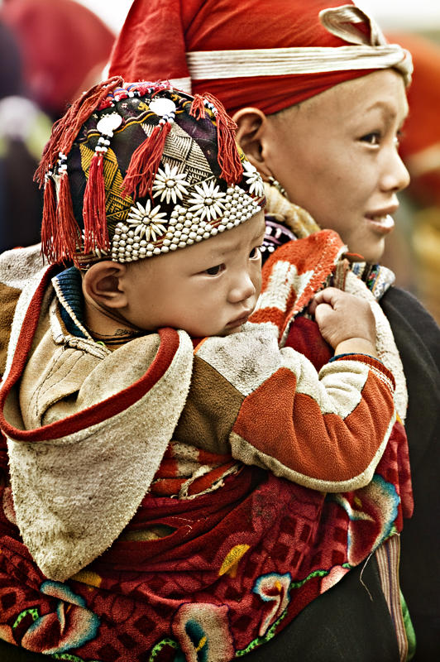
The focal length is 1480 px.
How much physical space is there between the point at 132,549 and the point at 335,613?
0.43 m

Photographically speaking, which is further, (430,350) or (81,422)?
(430,350)

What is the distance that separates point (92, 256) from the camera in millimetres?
2385

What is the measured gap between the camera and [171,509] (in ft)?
7.67

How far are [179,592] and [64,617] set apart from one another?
0.62 feet

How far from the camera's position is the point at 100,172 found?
2.26m

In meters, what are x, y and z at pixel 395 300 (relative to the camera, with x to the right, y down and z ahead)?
(0.39, -0.07, 3.31)

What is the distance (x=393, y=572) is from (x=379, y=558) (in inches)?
3.3

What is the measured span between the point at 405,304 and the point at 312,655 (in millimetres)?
1050

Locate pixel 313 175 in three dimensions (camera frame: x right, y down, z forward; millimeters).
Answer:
(203, -340, 3229)

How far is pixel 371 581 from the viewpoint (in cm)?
267

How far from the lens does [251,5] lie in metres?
3.14

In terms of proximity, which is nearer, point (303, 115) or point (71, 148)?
point (71, 148)

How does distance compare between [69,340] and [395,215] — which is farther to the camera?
[395,215]

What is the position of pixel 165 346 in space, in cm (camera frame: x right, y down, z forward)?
(-8, 2, 227)

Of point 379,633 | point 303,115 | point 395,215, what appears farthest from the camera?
point 395,215

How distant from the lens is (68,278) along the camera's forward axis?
103 inches

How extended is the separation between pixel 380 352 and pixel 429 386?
0.53 feet

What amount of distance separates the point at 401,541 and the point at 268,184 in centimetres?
83

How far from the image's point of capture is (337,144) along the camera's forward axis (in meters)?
3.17

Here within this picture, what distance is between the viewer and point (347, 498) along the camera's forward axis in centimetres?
265

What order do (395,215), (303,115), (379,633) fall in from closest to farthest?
(379,633) → (303,115) → (395,215)

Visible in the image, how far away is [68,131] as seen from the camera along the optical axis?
7.70 feet
